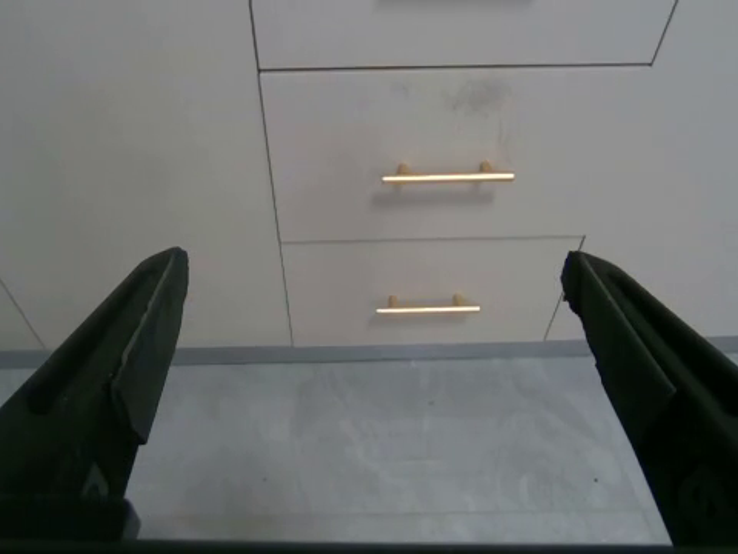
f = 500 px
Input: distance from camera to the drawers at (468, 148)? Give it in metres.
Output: 0.595 m
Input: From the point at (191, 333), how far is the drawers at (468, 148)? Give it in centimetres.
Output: 50.8 cm
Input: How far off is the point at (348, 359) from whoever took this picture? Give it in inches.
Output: 33.4 in
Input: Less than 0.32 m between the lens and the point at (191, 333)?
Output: no
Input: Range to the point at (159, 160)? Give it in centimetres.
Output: 57.1 cm
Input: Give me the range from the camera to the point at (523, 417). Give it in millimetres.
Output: 780 mm
